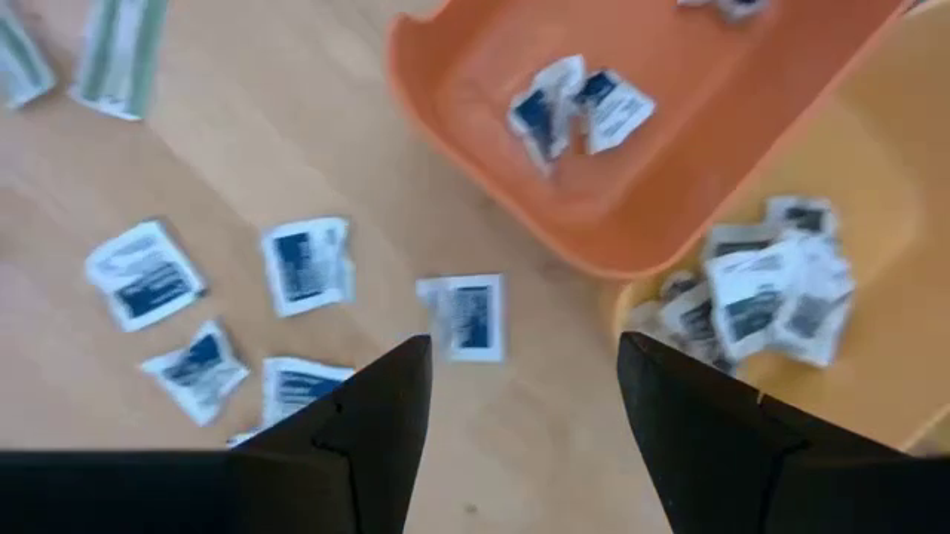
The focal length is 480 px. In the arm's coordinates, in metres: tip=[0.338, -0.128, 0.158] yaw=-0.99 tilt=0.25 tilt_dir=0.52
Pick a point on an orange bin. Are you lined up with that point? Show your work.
Orange bin: pixel (625, 206)
Going straight down, the gripper lands at: (492, 273)
Error right in the image: about 0.070 m
Error up in the image: about 0.037 m
Image right, in the arm's axes = (cos(yaw), sin(yaw)) = (cos(-0.99), sin(-0.99)) = (0.549, -0.836)
Image up, in the arm's axes = (-sin(yaw), cos(yaw)) = (0.836, 0.549)
Move = error right * image right + error up * image up = 0.070 * (0.549, -0.836) + 0.037 * (0.836, 0.549) = (0.069, -0.038) m
Target = tip + move = (0.338, -0.128) + (0.069, -0.038) = (0.407, -0.166) m
Length of the move = sqrt(0.069^2 + (-0.038)^2) = 0.079 m
Lined up (within 0.02 m)? 0.079 >= 0.02, so no
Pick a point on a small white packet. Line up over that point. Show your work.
Small white packet: pixel (140, 269)
Going straight down, the gripper lands at: (492, 273)
Error right in the image: about -0.188 m
Error up in the image: about 0.003 m
Image right, in the arm's axes = (cos(yaw), sin(yaw)) = (cos(-0.99), sin(-0.99)) = (0.549, -0.836)
Image up, in the arm's axes = (-sin(yaw), cos(yaw)) = (0.836, 0.549)
Move = error right * image right + error up * image up = -0.188 * (0.549, -0.836) + 0.003 * (0.836, 0.549) = (-0.101, 0.159) m
Target = tip + move = (0.338, -0.128) + (-0.101, 0.159) = (0.237, 0.031) m
Length of the move = sqrt((-0.101)^2 + 0.159^2) = 0.188 m
Lined up before the move (within 0.02 m)? 0.188 >= 0.02, so no
